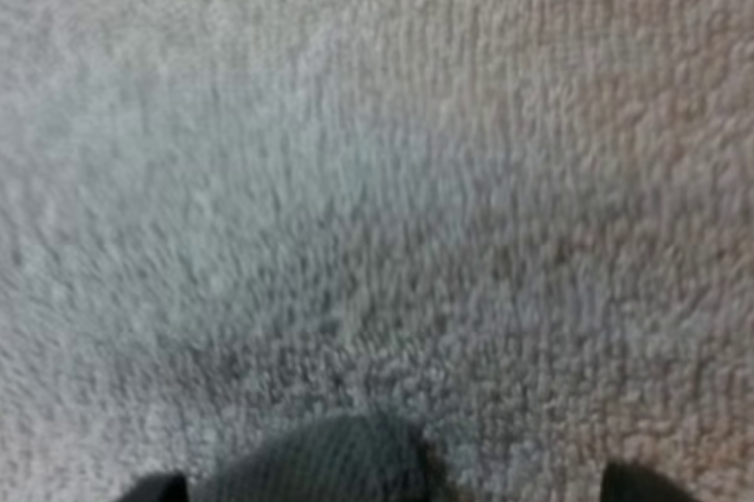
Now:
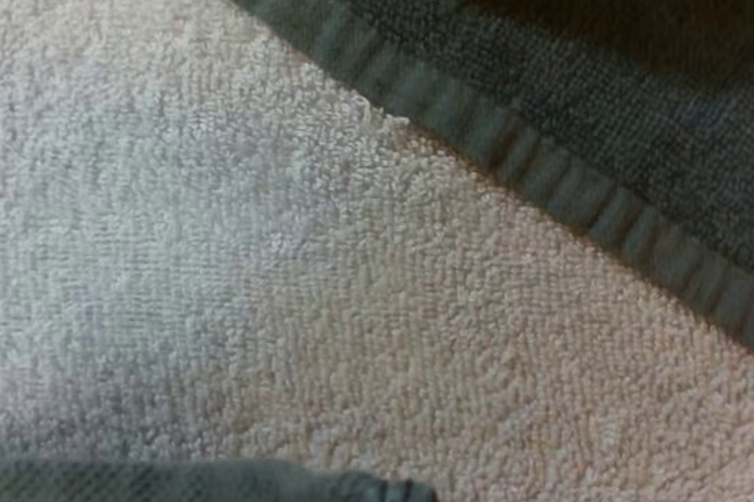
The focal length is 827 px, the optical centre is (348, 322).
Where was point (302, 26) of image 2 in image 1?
out of view
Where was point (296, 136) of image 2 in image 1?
out of view
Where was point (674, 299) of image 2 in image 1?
out of view
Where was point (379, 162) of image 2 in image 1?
out of view
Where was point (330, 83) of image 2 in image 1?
out of view
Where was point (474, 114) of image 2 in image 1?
out of view
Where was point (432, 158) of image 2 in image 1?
out of view
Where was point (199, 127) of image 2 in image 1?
out of view
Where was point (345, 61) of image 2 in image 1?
out of view
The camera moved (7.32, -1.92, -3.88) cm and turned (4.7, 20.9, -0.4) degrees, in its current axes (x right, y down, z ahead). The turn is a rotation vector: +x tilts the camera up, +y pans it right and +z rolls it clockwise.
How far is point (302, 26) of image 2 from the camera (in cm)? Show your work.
Same point in image 1: out of view, so can't triangulate
Estimated depth ~ 17.8 cm
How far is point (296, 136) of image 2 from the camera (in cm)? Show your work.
Same point in image 1: out of view, so can't triangulate
Estimated depth ~ 17.8 cm
